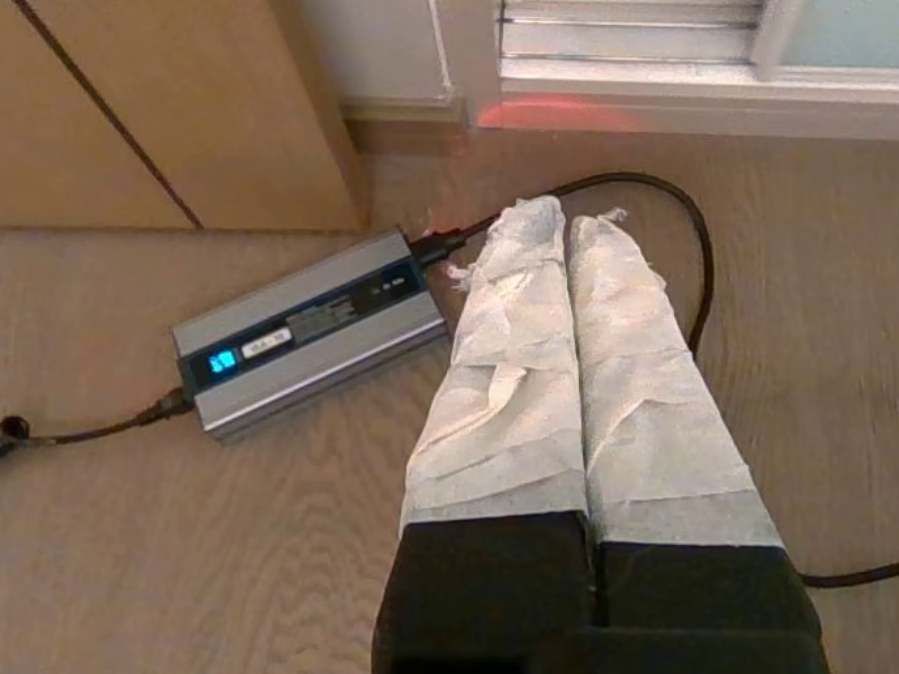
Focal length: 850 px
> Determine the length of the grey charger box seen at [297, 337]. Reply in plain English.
Roughly 226 millimeters at its longest.
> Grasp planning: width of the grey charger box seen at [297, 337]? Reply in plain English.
I'd estimate 109 millimeters.
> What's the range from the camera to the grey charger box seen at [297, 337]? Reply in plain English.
I'd estimate 748 millimeters.
